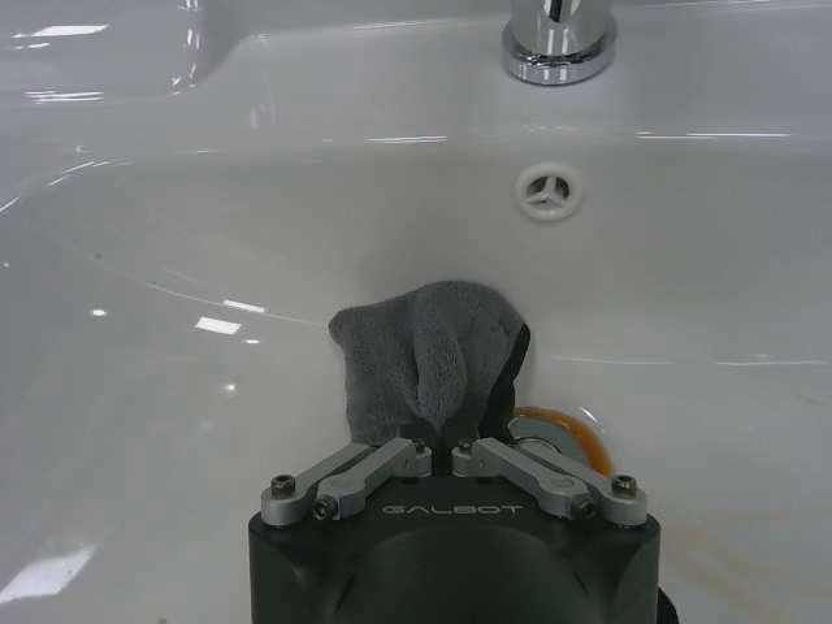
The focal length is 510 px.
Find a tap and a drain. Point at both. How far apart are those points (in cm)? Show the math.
Tap: at (559, 33), depth ≈ 21.2 cm
Drain: at (559, 436), depth ≈ 26.0 cm
Offset across the image ≈ 18.2 cm
Depth offset = 26.0 - 21.2 = 4.8 cm
Total distance = √(offset across the image² + depth offset²) = √(18.2² + 4.8²) = 18.8 cm
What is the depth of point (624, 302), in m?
0.248
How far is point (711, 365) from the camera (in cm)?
24.6
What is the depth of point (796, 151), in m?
0.188
